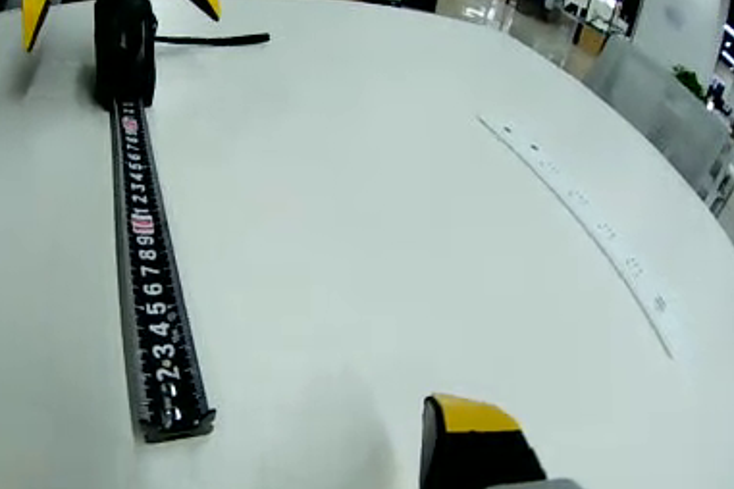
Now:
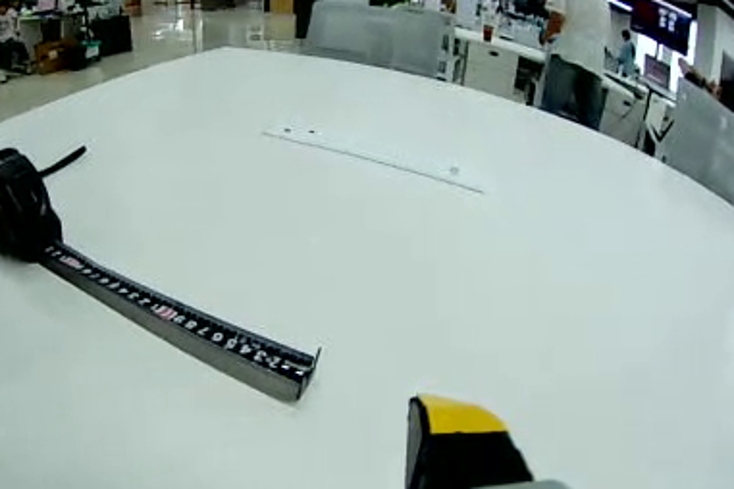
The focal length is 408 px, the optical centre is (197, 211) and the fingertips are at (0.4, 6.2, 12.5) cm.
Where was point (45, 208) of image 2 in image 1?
[143, 56]
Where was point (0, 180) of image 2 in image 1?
[120, 9]
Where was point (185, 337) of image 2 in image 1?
[127, 263]
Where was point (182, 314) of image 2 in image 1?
[154, 237]
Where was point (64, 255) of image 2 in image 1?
[133, 116]
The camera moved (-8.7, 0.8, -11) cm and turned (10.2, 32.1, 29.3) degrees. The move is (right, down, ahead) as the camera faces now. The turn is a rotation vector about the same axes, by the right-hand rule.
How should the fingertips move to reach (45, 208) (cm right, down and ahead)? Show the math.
In image 1: (143, 56)
Lens distortion: small
Corrected for the turn = (143, 56) rotated by (-10.2, -32.1, -29.3) degrees = (-200, 224)
Parallax in x = -200 − 45 = -245 px
Pixels from centre = -200 − 197 = -397 px
Depth = (focal length × move right − pixels from centre × move ahead) ÷ parallax = (408 × (-8.7) − (-397) × (-11)) ÷ (-245) = (-3549.6 − 4367) ÷ (-245) = -7916.6 ÷ (-245) = 32.3 cm
Right of the camera ≈ -12.7 cm
Down from the camera ≈ -0.2 cm
Offset = (right, down, depth) − fingertips = (-12.7, -0.2, 32.3) − (0.4, 6.2, 12.5) = (-13.1, -6.4, 19.8) cm
Would closing now pinch that exact spot? no
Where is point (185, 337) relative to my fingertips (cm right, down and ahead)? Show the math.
In image 1: (127, 263)
Lens distortion: small
Corrected for the turn = (127, 263) rotated by (-10.2, -32.1, -29.3) degrees = (-91, 475)
Parallax in x = -91 − 185 = -276 px
Pixels from centre = -91 − 197 = -288 px
Depth = (focal length × move right − pixels from centre × move ahead) ÷ parallax = (408 × (-8.7) − (-288) × (-11)) ÷ (-276) = (-3549.6 − 3168) ÷ (-276) = -6717.6 ÷ (-276) = 24.3 cm
Right of the camera ≈ -0.7 cm
Down from the camera ≈ 7.8 cm
Offset = (right, down, depth) − fingertips = (-0.7, 7.8, 24.3) − (0.4, 6.2, 12.5) = (-1.1, 1.6, 11.8) cm
Would closing now pinch that exact spot? no
